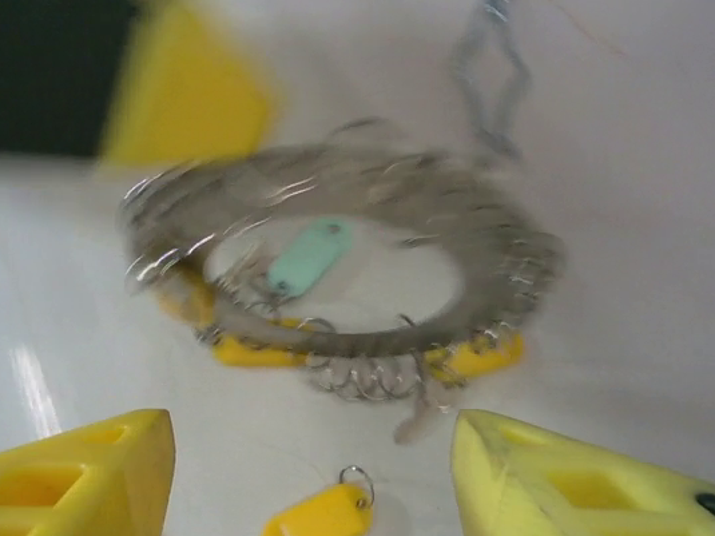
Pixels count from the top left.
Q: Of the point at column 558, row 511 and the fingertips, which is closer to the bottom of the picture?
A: The point at column 558, row 511.
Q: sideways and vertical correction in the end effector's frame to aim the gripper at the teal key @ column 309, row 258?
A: 0.1in left, then 2.0in down.
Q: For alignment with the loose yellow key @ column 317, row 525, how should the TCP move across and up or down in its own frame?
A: 0.1in right, then 4.9in down.
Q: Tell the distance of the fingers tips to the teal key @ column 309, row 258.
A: 6.8in.
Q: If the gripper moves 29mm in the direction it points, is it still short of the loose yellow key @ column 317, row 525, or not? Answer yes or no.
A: Yes.
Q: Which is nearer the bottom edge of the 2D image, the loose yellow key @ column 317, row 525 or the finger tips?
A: The loose yellow key @ column 317, row 525.
